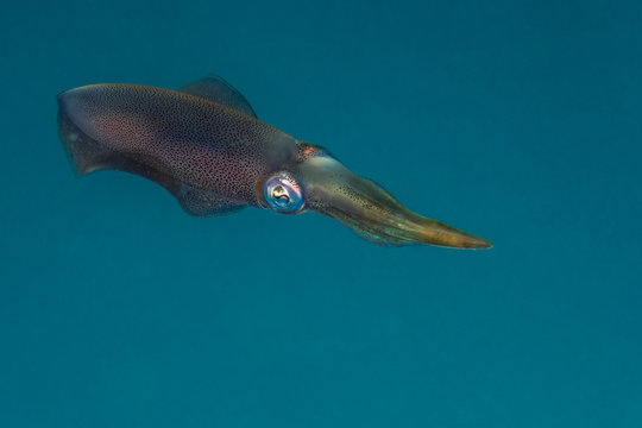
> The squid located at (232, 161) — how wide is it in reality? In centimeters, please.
Looks like 6.2 centimeters.
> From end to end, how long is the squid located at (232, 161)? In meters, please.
About 0.240 meters.
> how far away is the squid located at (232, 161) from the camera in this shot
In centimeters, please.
Roughly 51.4 centimeters from the viewpoint.
